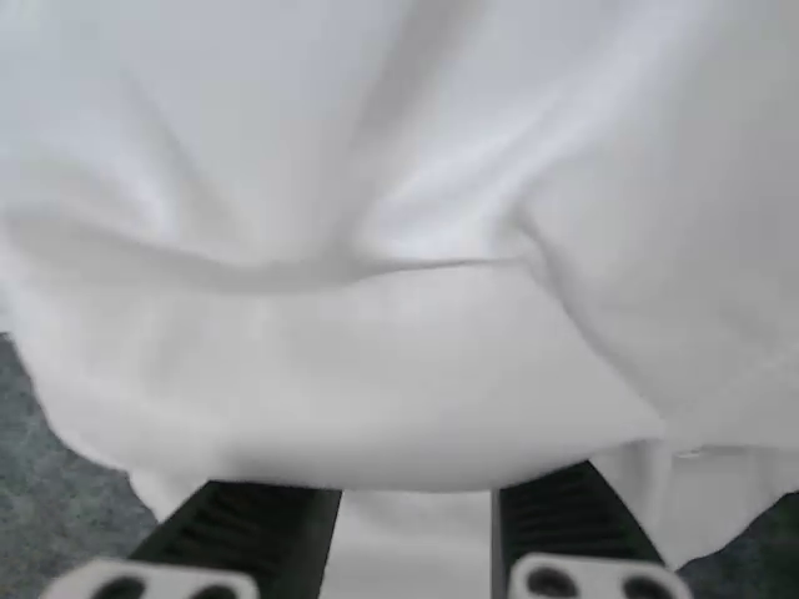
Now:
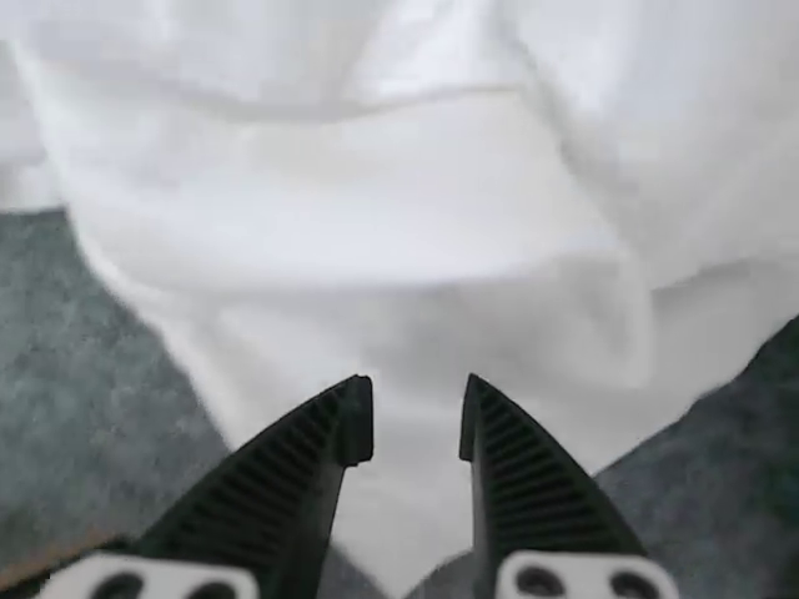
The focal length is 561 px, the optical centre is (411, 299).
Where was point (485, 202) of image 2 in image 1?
[485, 354]
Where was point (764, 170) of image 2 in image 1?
[774, 347]
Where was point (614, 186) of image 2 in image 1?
[621, 350]
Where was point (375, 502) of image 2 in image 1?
out of view
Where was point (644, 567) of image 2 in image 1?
on the gripper
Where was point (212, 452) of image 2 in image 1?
hidden
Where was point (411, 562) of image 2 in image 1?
out of view
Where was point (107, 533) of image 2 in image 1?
out of view
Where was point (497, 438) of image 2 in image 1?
on the gripper
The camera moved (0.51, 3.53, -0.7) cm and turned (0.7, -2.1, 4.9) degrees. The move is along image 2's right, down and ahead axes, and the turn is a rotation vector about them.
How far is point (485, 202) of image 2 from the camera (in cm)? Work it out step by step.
In image 1: (485, 354)
Lens distortion: small
With the camera's turn undone = (485, 354) rotated by (-0.7, 2.1, -4.9) degrees = (511, 354)
Parallax in y = 354 - 202 = 152 px
Pixels from centre = 354 - 299 = 55 px
Depth = (focal length * move down - pixels from centre * move ahead) / parallax = (561 * 3.53 - 55 * (-0.7)) / 152 = (1980.33 - (-38.5)) / 152 = 2018.83 / 152 = 13.3 cm
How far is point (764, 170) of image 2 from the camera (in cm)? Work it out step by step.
In image 1: (774, 347)
Lens distortion: small
With the camera's turn undone = (774, 347) rotated by (-0.7, 2.1, -4.9) degrees = (807, 322)
Parallax in y = 322 - 170 = 152 px
Pixels from centre = 322 - 299 = 23 px
Depth = (focal length * move down - pixels from centre * move ahead) / parallax = (561 * 3.53 - 23 * (-0.7)) / 152 = (1980.33 - (-16.1)) / 152 = 1996.43 / 152 = 13.1 cm
